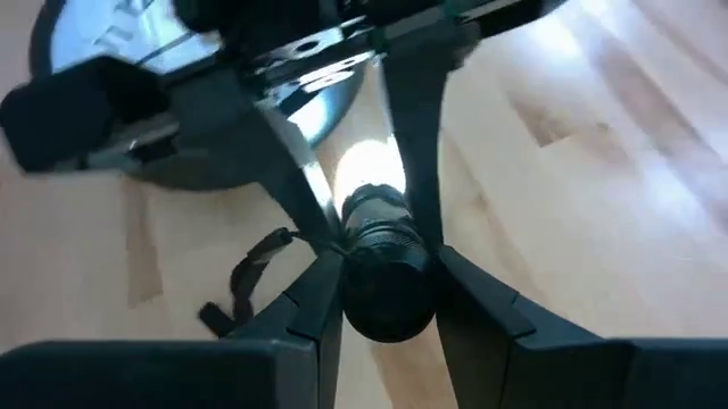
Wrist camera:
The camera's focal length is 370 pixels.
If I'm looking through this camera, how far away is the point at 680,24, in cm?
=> 25.4 cm
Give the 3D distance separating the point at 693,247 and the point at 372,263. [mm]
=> 206 mm
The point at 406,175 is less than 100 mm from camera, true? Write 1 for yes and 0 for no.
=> 0
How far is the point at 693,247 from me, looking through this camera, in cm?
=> 19.8 cm
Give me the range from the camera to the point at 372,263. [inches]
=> 3.6 in
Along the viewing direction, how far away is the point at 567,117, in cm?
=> 23.3 cm
